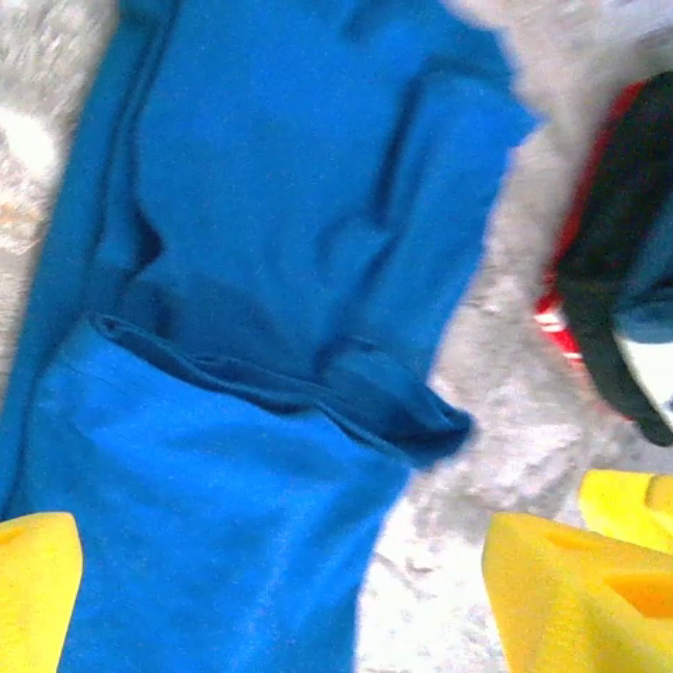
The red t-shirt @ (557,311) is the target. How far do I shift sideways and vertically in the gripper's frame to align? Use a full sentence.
Move the gripper 0.207 metres to the right and 0.087 metres down.
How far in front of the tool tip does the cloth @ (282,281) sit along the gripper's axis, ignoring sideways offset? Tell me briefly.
Something like 0.154 metres.
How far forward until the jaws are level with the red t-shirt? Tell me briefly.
Approximately 0.310 metres.
